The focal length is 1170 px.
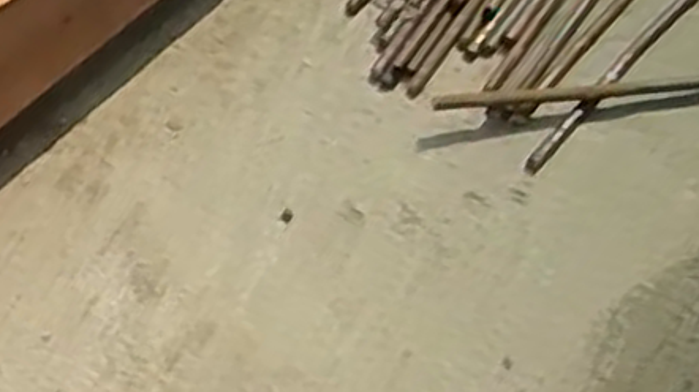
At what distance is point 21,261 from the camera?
20.44 inches

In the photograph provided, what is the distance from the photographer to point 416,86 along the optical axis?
575 mm

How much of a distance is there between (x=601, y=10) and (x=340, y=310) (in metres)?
0.213

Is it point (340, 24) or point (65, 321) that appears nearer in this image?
point (65, 321)

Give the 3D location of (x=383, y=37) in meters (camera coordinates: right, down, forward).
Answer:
(0.017, -0.080, 0.587)

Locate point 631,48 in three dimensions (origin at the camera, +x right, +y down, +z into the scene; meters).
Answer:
(0.140, -0.074, 0.589)

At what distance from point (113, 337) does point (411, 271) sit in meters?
0.137

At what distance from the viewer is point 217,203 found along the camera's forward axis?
54.0 cm

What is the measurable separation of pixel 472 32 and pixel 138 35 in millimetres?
167

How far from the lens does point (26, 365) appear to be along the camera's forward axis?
1.616 feet

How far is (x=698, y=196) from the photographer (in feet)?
1.822

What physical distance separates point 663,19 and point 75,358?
13.22 inches

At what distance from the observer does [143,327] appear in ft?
1.653

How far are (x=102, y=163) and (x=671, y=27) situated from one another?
11.48 inches

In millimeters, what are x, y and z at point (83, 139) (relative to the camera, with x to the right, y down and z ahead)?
(-128, -27, 556)

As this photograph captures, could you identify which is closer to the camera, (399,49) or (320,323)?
(320,323)

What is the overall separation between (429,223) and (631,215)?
0.307ft

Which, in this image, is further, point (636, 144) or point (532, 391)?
point (636, 144)

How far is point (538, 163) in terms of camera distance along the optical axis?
21.89 inches

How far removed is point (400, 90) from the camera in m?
0.575

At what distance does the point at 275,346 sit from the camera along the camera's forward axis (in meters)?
0.502
